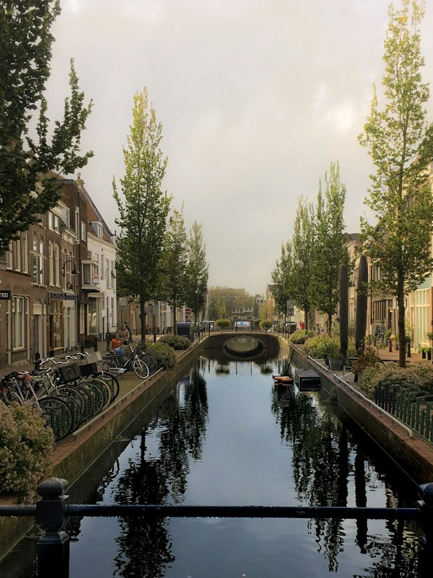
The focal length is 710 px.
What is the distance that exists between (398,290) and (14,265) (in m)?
17.8

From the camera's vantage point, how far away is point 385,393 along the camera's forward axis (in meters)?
16.1

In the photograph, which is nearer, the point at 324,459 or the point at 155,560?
the point at 155,560

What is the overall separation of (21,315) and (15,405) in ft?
78.9

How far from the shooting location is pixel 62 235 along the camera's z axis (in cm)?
4517

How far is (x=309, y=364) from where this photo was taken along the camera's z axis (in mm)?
35123

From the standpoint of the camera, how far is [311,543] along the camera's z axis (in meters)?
8.08

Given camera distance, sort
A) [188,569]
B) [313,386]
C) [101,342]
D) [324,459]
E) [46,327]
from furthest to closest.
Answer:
[101,342]
[46,327]
[313,386]
[324,459]
[188,569]

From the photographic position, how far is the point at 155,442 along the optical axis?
48.8 ft

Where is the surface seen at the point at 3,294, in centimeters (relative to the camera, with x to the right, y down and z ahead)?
(-751, 22, 2537)

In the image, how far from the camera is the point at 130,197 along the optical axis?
3254cm

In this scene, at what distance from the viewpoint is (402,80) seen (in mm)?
20902

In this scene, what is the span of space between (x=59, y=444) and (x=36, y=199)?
13.5 ft

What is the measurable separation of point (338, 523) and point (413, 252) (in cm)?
1280

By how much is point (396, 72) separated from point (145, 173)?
14.6 m

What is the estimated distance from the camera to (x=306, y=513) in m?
2.80

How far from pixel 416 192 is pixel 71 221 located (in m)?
32.9

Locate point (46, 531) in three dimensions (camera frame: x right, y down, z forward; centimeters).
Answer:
(-70, 100, 290)

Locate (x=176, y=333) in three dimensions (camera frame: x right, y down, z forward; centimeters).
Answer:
(-307, 343, 5481)

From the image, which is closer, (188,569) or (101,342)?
(188,569)

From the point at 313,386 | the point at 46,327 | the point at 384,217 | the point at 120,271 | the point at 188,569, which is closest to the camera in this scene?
the point at 188,569

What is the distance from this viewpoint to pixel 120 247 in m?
32.8

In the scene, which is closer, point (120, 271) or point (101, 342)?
point (120, 271)
